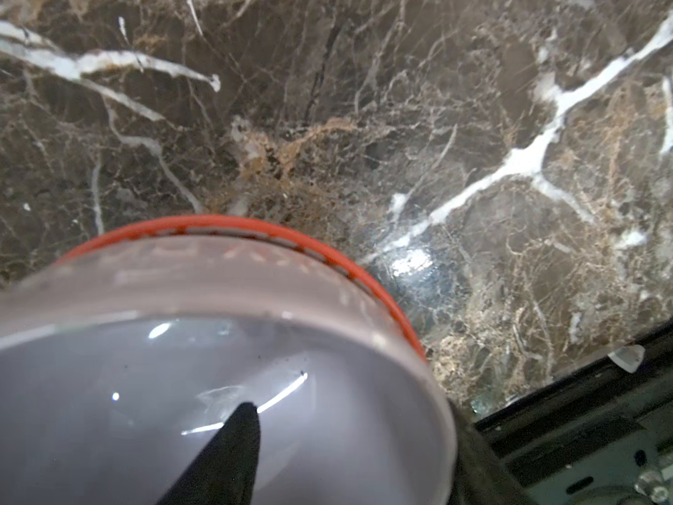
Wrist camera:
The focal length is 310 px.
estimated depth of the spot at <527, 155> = 127 mm
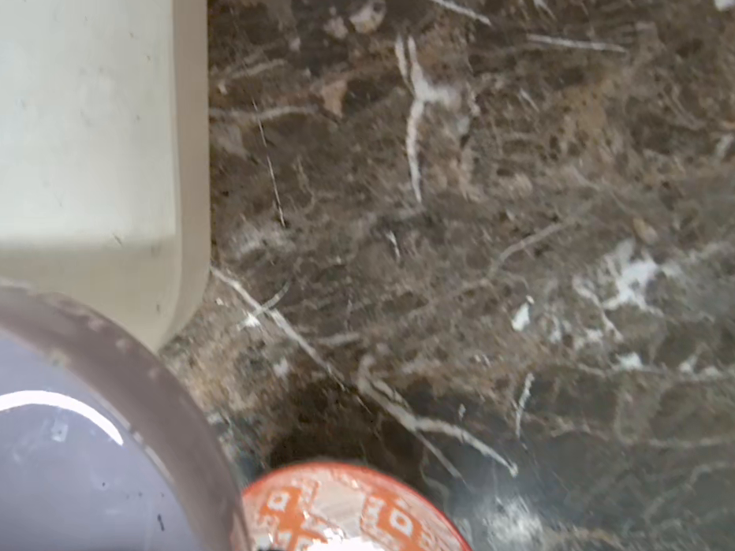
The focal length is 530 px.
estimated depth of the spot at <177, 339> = 258 mm
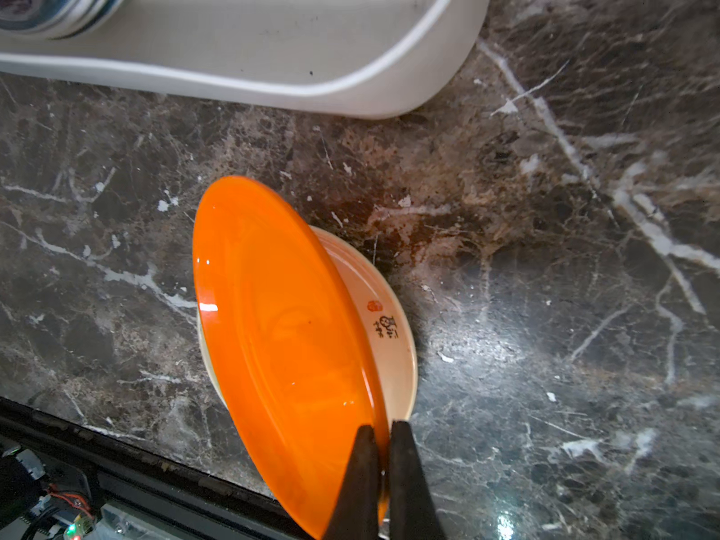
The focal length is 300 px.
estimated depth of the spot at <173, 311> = 250 mm
